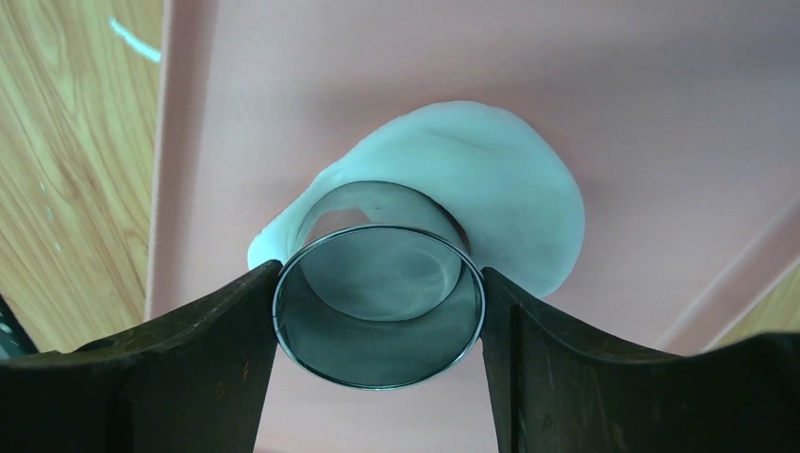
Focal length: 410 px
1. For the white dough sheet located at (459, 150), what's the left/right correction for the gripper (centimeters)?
right by 2.7
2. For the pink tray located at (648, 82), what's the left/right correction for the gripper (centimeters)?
right by 8.6
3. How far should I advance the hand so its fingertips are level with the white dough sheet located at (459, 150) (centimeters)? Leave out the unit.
2.5
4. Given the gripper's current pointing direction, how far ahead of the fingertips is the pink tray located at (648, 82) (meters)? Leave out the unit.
0.034
